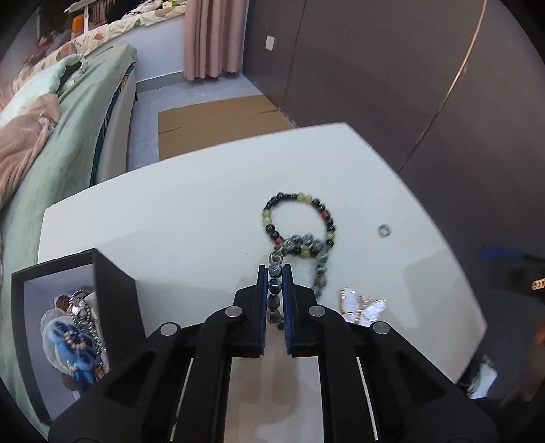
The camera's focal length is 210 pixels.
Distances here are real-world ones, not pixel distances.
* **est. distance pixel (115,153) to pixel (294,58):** 89.5 cm
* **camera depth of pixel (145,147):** 83.2 cm
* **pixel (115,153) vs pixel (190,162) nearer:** Pixel (190,162)
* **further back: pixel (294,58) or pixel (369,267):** Pixel (294,58)
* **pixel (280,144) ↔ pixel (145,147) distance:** 89.4 cm
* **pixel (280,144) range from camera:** 23.8 cm
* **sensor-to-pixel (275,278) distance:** 12.6 cm
